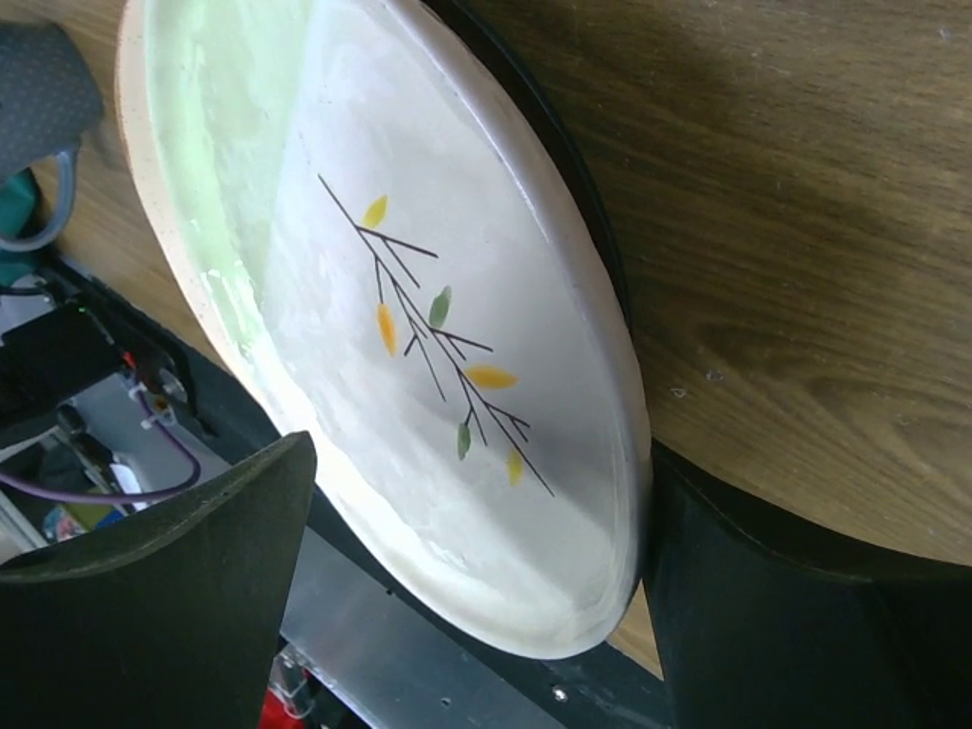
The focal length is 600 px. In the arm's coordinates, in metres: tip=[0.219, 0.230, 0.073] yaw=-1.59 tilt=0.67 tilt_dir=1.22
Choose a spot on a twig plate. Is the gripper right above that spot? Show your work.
Twig plate: at (441, 334)
Going straight down, the gripper lands at: (478, 434)
Offset right in the image ≈ -0.010 m
Offset up in the image ≈ 0.026 m
Image right, in the arm's axes = (cos(yaw), sin(yaw)) = (cos(-1.59), sin(-1.59)) = (-0.019, -1.000)
Image up, in the arm's axes = (-sin(yaw), cos(yaw)) = (1.000, -0.019)
Move = offset right · image right + offset up · image up = -0.010 · (-0.019, -1.000) + 0.026 · (1.000, -0.019) = (0.026, 0.010) m
New position = tip + move = (0.219, 0.230) + (0.026, 0.010) = (0.245, 0.240) m
Distance to move = √(0.026² + 0.010²) = 0.028 m
Lined up (within 0.02 m)? 0.028 ≥ 0.02, so no
